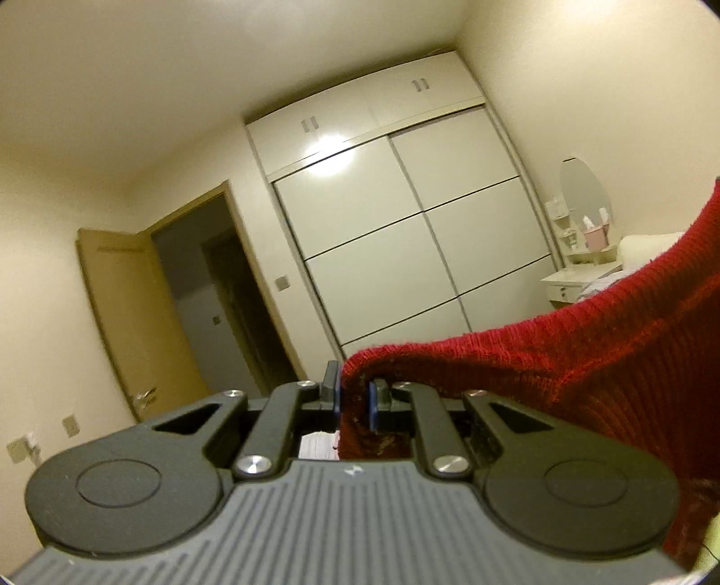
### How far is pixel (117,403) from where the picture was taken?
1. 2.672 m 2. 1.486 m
2

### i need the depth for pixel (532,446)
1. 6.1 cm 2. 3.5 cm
1

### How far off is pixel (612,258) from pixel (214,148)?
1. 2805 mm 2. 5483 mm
1

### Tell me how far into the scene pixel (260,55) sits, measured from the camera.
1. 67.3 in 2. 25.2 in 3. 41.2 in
1

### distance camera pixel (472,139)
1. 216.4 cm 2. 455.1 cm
1

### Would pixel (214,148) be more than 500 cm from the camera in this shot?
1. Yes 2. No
2

